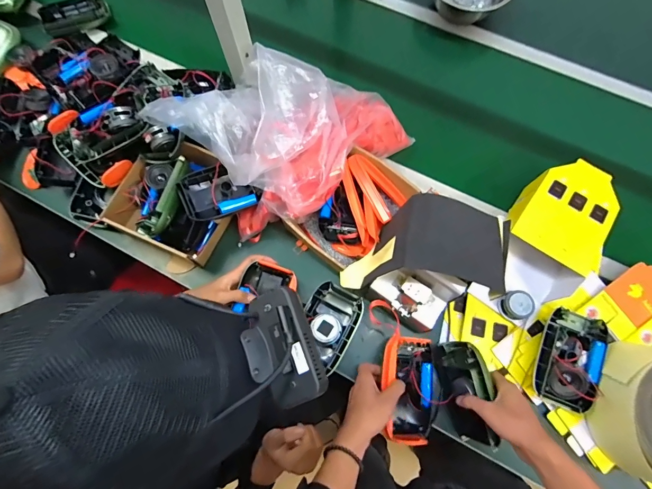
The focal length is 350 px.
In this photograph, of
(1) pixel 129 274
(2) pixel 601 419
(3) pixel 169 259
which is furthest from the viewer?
(1) pixel 129 274

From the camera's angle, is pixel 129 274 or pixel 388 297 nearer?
pixel 388 297

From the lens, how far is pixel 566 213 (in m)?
0.611

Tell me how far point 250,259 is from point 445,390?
41.4 centimetres

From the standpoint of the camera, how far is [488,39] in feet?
2.862

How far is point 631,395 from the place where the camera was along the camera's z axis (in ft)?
1.710

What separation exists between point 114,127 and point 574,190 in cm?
82.4

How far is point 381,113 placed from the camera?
27.53 inches

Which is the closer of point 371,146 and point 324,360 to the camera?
point 324,360

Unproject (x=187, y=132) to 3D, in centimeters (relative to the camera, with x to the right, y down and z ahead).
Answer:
(-19.7, -16.0, 50.3)

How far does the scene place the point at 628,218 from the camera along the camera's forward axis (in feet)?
2.691

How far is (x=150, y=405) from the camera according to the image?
0.241 meters

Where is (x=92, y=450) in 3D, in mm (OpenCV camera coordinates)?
(-138, 122, 209)

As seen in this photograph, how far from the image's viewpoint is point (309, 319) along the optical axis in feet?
2.073

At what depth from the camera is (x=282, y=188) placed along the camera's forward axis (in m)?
0.608

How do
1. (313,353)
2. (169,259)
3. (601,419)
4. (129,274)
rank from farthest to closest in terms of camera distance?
(129,274), (169,259), (601,419), (313,353)

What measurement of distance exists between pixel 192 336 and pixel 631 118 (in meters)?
1.062

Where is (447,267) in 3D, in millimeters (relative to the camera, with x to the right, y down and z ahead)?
(177, 33, 513)

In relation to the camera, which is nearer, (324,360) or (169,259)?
(324,360)

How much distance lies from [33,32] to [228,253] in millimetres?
771

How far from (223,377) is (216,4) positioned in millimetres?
557

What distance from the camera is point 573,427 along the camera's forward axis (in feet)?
1.927

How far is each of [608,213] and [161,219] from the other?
0.784 metres
